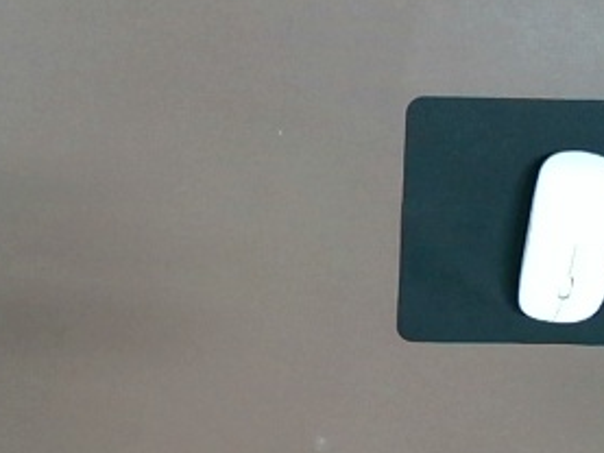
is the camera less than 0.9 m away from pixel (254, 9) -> Yes
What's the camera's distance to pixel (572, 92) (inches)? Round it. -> About 22 in from the camera.
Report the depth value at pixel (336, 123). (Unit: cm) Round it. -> Estimated at 54 cm.
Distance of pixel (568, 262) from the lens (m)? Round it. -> Around 0.55 m.
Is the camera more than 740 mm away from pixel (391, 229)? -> No
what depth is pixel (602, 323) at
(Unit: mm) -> Roughly 577 mm.
